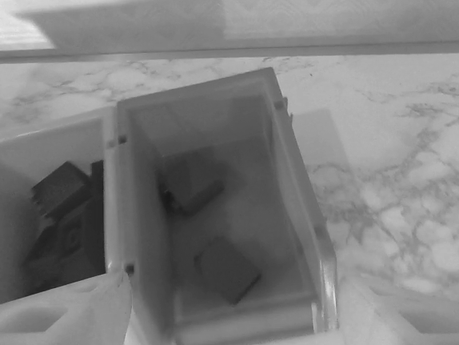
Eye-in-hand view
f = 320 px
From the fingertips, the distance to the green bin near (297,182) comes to 11.2 cm.
